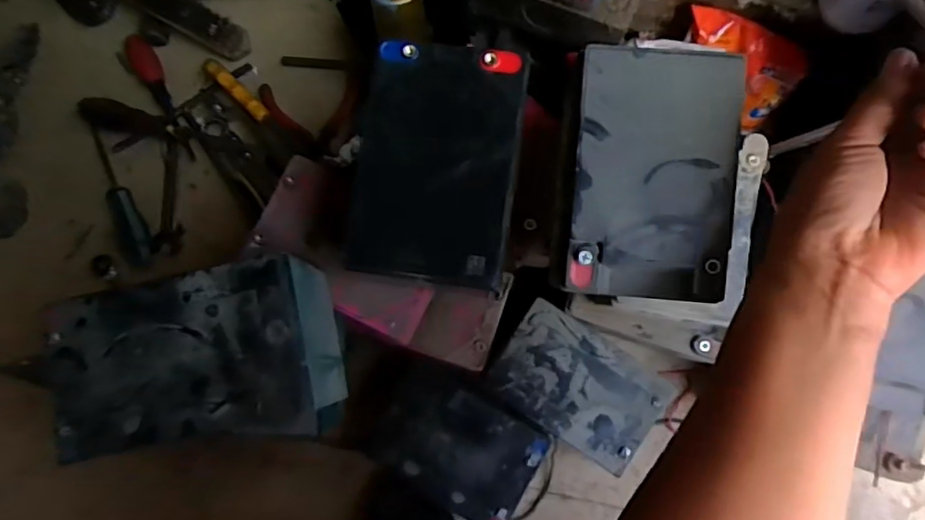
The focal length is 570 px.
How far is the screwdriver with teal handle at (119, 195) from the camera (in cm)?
65.0
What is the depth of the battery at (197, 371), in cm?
37.6
